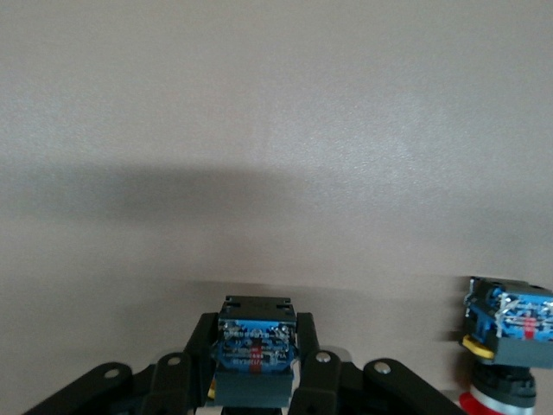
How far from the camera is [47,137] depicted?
0.180 m

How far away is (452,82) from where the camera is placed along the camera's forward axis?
0.585ft

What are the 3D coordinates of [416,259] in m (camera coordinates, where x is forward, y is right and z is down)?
(0.189, 0.078, 0.029)

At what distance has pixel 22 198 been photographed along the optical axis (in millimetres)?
184

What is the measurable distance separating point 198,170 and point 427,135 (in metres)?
0.126

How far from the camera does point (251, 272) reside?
18.9 centimetres

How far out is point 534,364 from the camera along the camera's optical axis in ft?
0.542

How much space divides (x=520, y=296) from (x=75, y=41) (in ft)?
0.863

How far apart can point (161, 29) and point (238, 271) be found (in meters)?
0.136

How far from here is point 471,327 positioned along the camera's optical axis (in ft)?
0.604

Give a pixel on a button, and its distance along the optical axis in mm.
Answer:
[256,333], 137 mm

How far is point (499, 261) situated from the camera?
189mm

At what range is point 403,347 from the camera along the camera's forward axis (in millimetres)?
194

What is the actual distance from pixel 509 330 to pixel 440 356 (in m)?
0.045

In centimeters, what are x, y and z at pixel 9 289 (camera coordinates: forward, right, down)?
(18.9, -15.4, 4.6)
